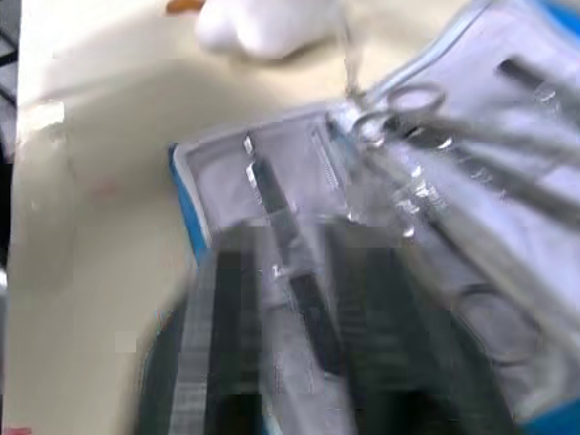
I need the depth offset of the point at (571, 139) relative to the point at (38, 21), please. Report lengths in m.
around -0.24 m
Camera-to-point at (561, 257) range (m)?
around 0.15 m
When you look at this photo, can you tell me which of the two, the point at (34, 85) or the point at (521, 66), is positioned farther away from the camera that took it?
the point at (34, 85)
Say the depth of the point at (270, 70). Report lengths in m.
around 0.28 m
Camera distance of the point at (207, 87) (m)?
around 0.28 m
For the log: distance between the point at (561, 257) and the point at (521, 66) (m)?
around 0.09 m
